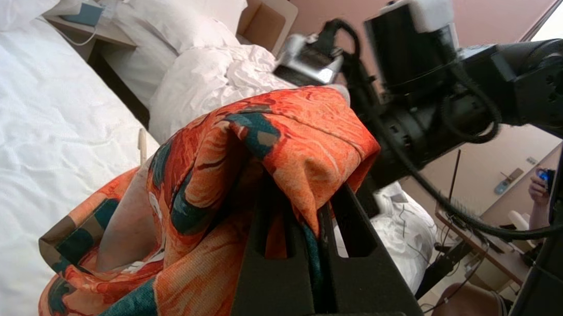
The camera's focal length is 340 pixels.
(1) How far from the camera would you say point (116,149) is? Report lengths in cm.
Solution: About 67.5cm
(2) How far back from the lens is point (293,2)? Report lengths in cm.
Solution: About 248.5cm
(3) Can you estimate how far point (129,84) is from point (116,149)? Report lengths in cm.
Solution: About 101.0cm
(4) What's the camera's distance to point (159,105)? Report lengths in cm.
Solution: About 130.1cm
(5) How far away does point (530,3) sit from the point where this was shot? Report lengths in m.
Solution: About 1.969m
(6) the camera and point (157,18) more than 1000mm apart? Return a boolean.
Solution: True
